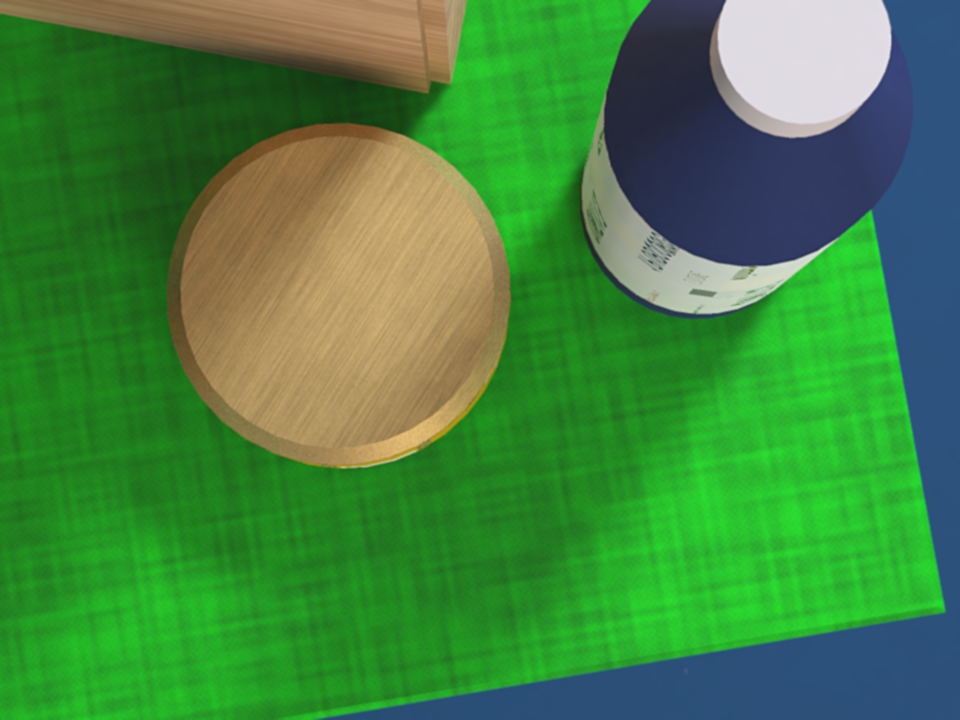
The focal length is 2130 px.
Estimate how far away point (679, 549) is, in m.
0.552
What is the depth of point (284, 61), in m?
0.556
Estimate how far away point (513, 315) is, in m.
0.557
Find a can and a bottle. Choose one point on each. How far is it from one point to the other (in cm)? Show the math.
Can: at (339, 295), depth ≈ 52.2 cm
Bottle: at (740, 146), depth ≈ 39.5 cm
Offset in the image plane ≈ 8.6 cm
Depth offset = 52.2 − 39.5 = 12.7 cm
Total distance = √(offset in the image plane² + depth offset²) = √(8.6² + 12.7²) = 15.3 cm
